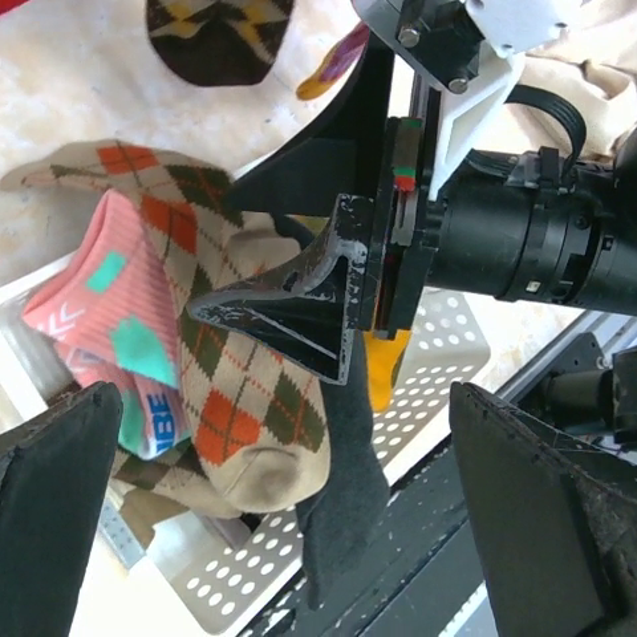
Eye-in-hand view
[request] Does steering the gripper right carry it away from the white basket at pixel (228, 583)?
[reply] Yes
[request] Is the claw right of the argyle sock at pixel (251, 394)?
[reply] Yes
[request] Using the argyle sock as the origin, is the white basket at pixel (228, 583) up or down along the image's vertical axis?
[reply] Down
